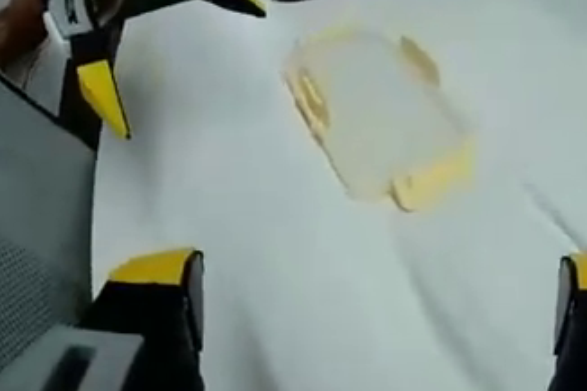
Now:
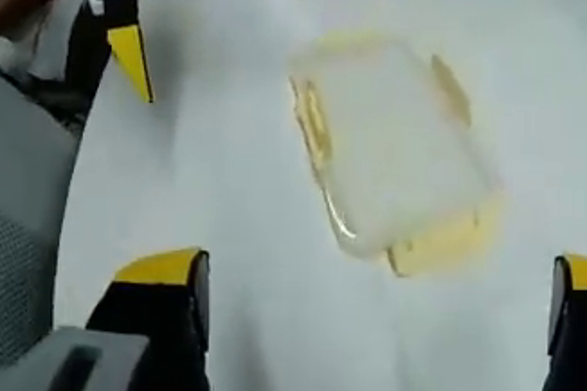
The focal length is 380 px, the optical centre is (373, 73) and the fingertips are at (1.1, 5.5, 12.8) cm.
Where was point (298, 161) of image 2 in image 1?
[300, 135]
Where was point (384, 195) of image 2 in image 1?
[378, 151]
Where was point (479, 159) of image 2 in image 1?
[452, 111]
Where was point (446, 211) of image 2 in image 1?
[431, 156]
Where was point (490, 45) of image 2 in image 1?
[454, 29]
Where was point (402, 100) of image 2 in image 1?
[381, 75]
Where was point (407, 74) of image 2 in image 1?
[383, 55]
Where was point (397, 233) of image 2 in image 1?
[394, 178]
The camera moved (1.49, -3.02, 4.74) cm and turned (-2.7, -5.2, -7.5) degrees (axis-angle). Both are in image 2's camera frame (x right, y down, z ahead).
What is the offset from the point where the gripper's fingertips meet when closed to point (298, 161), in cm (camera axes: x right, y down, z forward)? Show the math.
In image 1: (300, 135)
Lens distortion: small
Without the rotation = (300, 135) rotated by (2.7, 5.2, 7.5) degrees = (329, 108)
Parallax in y = 108 - 161 = -53 px
Pixels from centre = 108 - 73 = 35 px
Depth = (focal length * move down - pixels from centre * move ahead) / parallax = (380 * (-3.02) - 35 * 4.74) / (-53) = (-1147.6 - 165.9) / (-53) = -1313.5 / (-53) = 24.8 cm
Right of the camera: about -5.1 cm
Down from the camera: about 5.9 cm
From the fingertips = (right, down, depth) - fingertips = (-5.1, 5.9, 24.8) - (1.1, 5.5, 12.8) = (-6.2, 0.4, 12.0) cm
Between the fingers? no
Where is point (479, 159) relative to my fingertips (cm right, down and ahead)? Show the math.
In image 1: (452, 111)
Lens distortion: small
Without the rotation = (452, 111) rotated by (2.7, 5.2, 7.5) degrees = (484, 106)
Parallax in y = 106 - 159 = -53 px
Pixels from centre = 106 - 73 = 33 px
Depth = (focal length * move down - pixels from centre * move ahead) / parallax = (380 * (-3.02) - 33 * 4.74) / (-53) = (-1147.6 - 156.42) / (-53) = -1304.02 / (-53) = 24.6 cm
Right of the camera: about 7.2 cm
Down from the camera: about 5.8 cm
From the fingertips = (right, down, depth) - fingertips = (7.2, 5.8, 24.6) - (1.1, 5.5, 12.8) = (6.1, 0.3, 11.8) cm
Between the fingers? no
